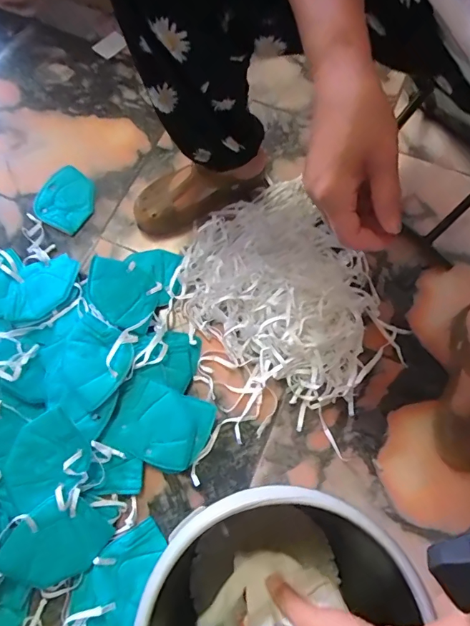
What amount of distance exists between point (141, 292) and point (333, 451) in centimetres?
38.2

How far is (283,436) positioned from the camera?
0.628 meters

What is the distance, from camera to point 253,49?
46.0 cm

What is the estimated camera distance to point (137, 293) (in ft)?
2.135

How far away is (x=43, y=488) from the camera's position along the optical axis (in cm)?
54.0

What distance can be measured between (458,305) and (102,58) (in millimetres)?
806

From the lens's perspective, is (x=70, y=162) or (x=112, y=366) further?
(x=70, y=162)

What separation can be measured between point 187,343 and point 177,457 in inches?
6.68

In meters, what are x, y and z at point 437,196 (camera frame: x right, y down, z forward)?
(0.363, -0.210, 0.749)

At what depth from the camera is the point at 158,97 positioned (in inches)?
19.56

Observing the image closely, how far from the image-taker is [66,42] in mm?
794

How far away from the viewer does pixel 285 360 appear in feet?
2.100

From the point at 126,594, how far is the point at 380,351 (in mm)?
495

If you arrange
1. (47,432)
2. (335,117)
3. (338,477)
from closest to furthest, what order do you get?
(335,117) → (47,432) → (338,477)

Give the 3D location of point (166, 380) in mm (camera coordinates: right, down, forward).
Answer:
(-103, 101, 614)

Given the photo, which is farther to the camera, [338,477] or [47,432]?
[338,477]

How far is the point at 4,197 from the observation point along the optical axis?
2.341 feet

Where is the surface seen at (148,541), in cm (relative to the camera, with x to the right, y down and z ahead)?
(-11.8, 31.2, 56.0)

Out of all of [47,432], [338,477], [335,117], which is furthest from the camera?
[338,477]

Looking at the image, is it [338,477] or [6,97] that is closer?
[338,477]

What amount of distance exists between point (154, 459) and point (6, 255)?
413mm

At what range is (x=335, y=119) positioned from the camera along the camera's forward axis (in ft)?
0.953

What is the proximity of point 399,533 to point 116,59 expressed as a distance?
3.123ft
